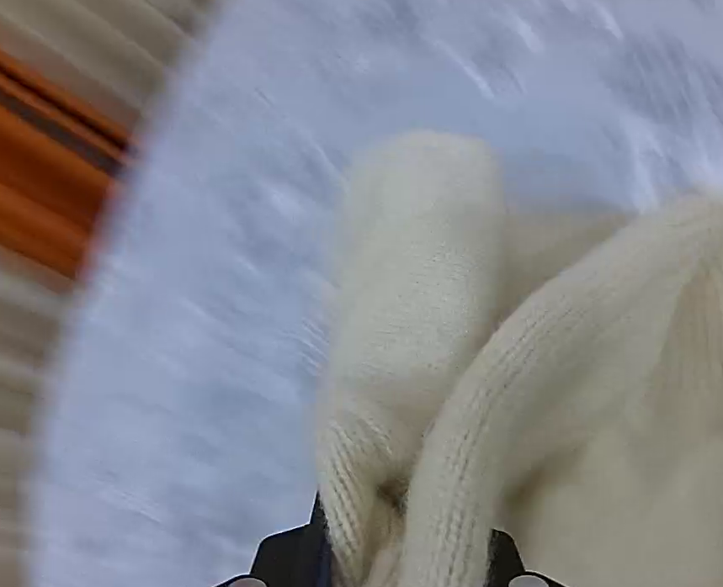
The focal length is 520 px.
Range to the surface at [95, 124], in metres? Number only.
1.198
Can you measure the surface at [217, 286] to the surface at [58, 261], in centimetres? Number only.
97.2
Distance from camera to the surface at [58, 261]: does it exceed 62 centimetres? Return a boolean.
true
